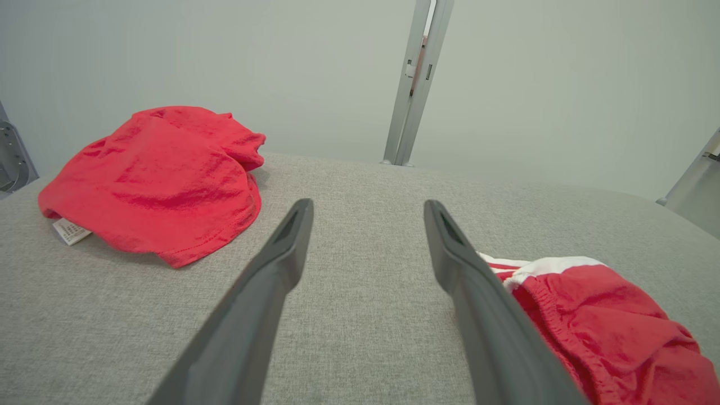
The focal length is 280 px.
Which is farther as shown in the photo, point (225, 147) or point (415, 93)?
point (415, 93)

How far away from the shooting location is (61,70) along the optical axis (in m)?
0.593

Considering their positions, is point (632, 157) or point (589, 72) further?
point (632, 157)

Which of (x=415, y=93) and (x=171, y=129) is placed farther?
(x=415, y=93)

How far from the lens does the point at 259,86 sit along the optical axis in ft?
2.130

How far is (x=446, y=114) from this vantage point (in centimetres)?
71.4

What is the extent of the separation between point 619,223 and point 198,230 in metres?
0.563

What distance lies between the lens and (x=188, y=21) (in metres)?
0.566

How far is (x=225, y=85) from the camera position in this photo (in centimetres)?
64.1

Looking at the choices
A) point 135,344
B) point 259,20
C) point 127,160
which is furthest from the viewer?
point 259,20

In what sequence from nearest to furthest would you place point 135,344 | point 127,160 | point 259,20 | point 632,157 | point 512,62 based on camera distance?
point 135,344 → point 127,160 → point 259,20 → point 512,62 → point 632,157

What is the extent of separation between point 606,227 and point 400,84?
49.4 centimetres

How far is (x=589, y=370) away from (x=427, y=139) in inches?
25.60

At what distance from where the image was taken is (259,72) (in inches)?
24.86

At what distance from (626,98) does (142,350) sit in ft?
3.557

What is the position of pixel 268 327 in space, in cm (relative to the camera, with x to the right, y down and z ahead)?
(-2.3, 3.3, 6.7)

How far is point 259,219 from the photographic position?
0.916 ft

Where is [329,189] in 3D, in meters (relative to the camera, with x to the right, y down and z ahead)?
(-0.037, -0.004, 0.346)

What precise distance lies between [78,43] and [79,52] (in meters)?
0.019

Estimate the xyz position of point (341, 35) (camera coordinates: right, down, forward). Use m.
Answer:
(-0.041, -0.346, 0.603)

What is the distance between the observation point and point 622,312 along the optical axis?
185 mm

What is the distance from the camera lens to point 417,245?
11.05 inches

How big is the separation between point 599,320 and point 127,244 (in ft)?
1.133
